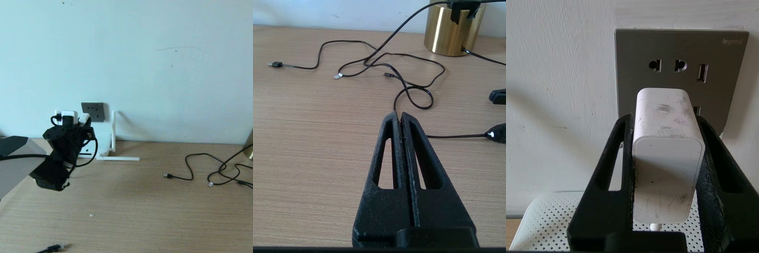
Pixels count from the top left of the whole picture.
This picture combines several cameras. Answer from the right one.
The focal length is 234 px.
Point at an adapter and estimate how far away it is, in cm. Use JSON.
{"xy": [667, 156], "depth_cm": 9.7}
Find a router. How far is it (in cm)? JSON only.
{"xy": [548, 218], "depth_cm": 20.5}
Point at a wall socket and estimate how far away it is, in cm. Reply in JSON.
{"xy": [716, 53], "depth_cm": 15.9}
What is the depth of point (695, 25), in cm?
15.7
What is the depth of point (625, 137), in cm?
11.0
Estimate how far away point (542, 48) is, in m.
0.161
